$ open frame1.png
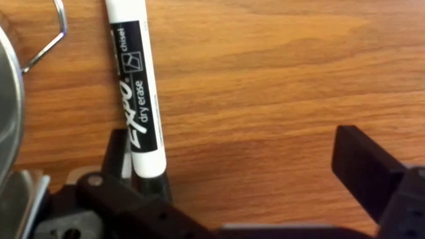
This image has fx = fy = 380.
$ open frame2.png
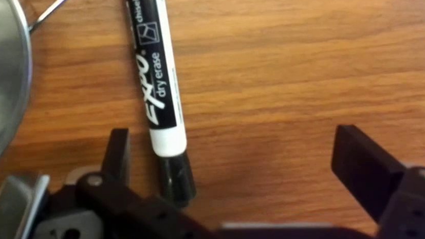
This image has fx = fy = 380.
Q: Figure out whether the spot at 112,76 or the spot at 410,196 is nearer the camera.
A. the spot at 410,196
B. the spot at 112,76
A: A
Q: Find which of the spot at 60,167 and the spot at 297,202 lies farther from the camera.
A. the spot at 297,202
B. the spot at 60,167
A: A
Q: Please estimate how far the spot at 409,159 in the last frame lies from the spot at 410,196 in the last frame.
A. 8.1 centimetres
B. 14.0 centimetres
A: B
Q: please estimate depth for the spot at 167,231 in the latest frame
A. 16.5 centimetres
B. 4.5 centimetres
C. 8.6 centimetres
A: C
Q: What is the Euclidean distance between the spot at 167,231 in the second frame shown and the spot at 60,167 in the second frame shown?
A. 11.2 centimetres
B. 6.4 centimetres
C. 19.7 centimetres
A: A
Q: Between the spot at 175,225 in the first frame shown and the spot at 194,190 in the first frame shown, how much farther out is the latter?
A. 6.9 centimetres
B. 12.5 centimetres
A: B
